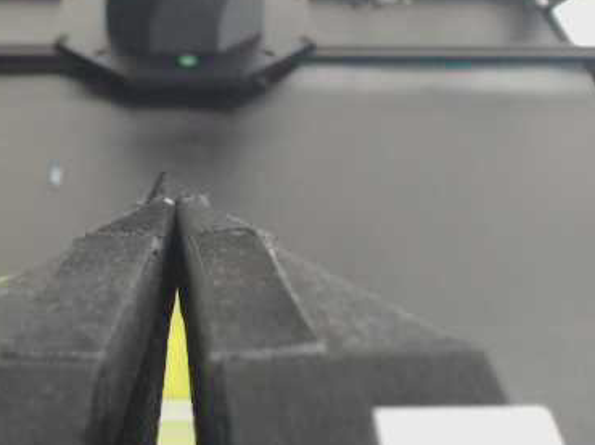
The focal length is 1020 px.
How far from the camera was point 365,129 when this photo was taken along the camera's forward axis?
0.772 m

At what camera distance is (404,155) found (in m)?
0.745

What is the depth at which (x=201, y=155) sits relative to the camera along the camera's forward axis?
725 mm

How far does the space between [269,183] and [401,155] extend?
4.18 inches

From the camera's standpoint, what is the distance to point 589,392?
0.555 m

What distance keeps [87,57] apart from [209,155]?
144 mm

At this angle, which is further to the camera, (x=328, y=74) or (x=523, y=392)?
(x=328, y=74)

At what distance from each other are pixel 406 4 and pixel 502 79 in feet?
0.530

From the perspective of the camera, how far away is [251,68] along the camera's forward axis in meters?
0.786

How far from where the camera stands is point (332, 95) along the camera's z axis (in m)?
0.818

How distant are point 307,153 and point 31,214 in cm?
20.5

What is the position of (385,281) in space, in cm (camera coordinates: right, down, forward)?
(5.1, 3.5, 61.6)

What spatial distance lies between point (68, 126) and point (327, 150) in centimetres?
19.3

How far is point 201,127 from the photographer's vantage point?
0.759 m

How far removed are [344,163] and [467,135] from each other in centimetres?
10.6

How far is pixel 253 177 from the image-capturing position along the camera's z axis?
0.704 metres

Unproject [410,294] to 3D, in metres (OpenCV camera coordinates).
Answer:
(0.066, 0.042, 0.608)

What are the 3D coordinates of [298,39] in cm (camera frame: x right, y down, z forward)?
(0.1, -14.9, 83.3)

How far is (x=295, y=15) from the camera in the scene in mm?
876

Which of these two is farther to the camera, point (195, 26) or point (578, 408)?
point (195, 26)
